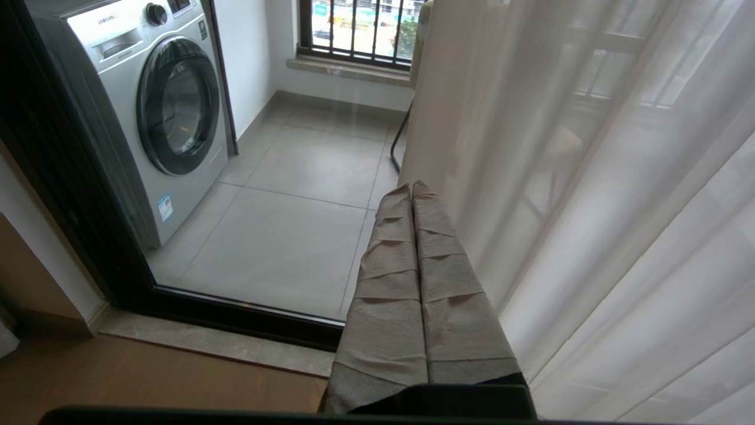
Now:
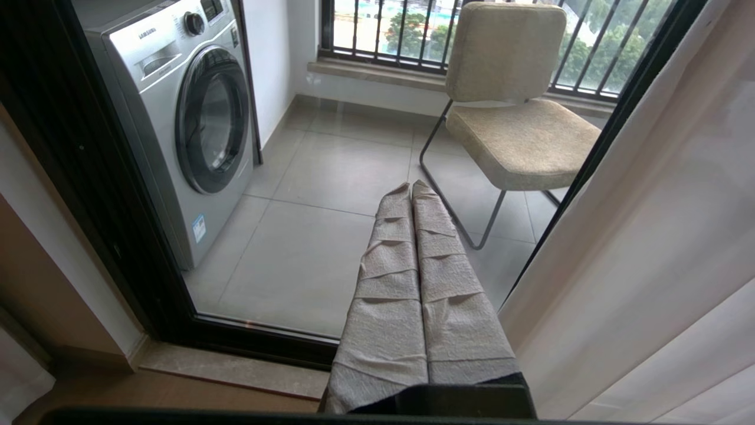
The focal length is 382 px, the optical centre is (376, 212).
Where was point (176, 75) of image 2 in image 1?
[137, 60]
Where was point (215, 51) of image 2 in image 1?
[182, 42]
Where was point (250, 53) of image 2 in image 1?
[223, 47]
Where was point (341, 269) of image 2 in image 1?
[302, 252]
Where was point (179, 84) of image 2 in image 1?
[140, 68]
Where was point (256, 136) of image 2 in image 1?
[231, 128]
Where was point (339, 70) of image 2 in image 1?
[318, 67]
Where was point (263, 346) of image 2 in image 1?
[218, 317]
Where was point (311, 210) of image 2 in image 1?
[280, 197]
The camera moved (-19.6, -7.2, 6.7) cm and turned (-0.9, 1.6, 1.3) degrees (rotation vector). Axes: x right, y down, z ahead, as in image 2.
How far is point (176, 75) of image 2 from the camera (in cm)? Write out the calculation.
In image 1: (137, 60)
Lens distortion: small
With the camera's turn undone = (137, 60) rotated by (0.9, -1.6, -1.3) degrees = (117, 56)
Disparity in x = 117 − 176 = -59 px
Pixels from centre = 117 − 376 = -259 px
Depth = (focal length × move right − pixels from centre × move ahead) / disparity = (382 × (-19.6) − (-259) × 6.7) / (-59) = (-7487.2 − (-1735.3)) / (-59) = -5751.9 / (-59) = 97.5 cm
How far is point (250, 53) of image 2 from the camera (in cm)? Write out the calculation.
In image 1: (223, 47)
Lens distortion: small
With the camera's turn undone = (223, 47) rotated by (0.9, -1.6, -1.3) degrees = (205, 42)
Disparity in x = 205 − 250 = -45 px
Pixels from centre = 205 − 376 = -171 px
Depth = (focal length × move right − pixels from centre × move ahead) / disparity = (382 × (-19.6) − (-171) × 6.7) / (-45) = (-7487.2 − (-1145.7)) / (-45) = -6341.5 / (-45) = 140.9 cm
